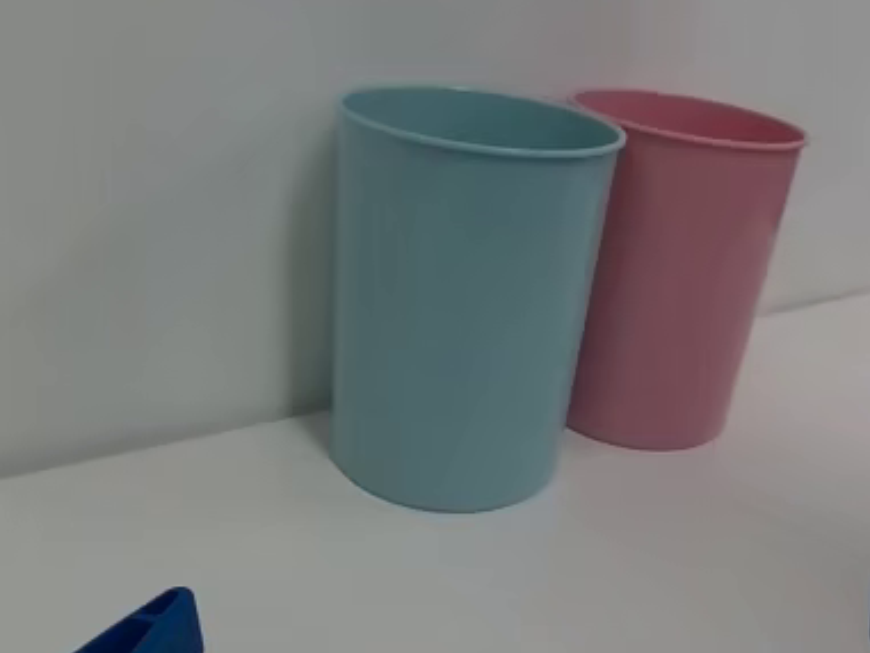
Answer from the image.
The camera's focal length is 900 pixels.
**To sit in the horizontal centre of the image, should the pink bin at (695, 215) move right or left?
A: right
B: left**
B

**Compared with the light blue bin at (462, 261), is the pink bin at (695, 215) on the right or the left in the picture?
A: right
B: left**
A

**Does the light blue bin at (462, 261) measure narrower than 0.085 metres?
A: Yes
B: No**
B

